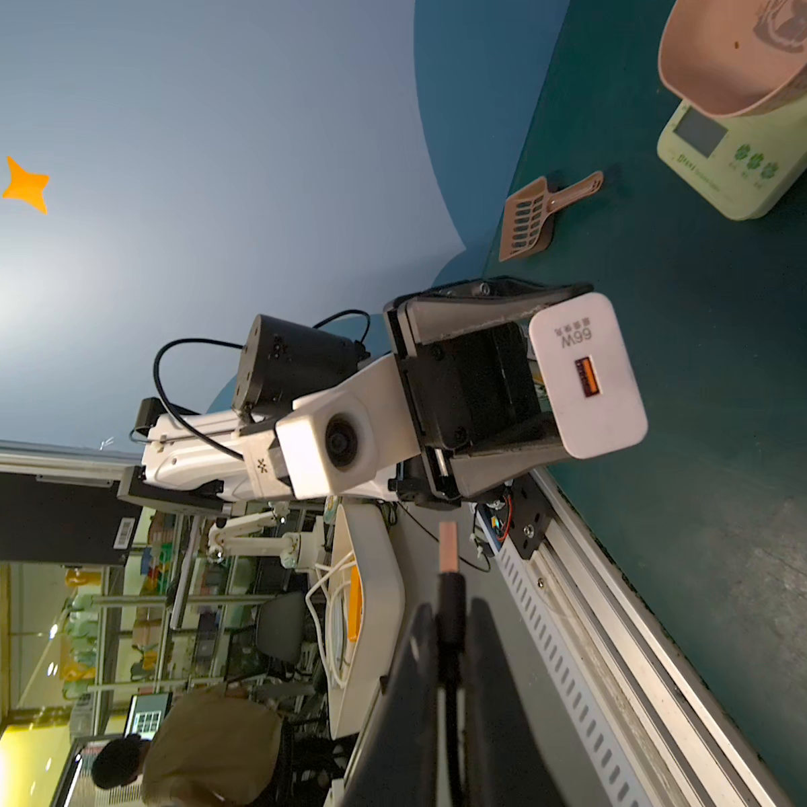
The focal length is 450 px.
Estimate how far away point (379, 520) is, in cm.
87.4
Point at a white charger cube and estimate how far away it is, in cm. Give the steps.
Pixel: (578, 343)
Edge pixels: (564, 302), (612, 450)
Span in the image = sqrt((612 - 564)^2 + (450 - 302)^2) = 156 px
Actual span: about 4.5 cm
Distance from the camera = focal length * actual span / span in the image = 450 * 4.5 / 156 = 13.0 cm
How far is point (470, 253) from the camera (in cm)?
79.0
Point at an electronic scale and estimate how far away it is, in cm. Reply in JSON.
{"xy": [739, 158], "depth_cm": 32.8}
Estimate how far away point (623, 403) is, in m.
0.139
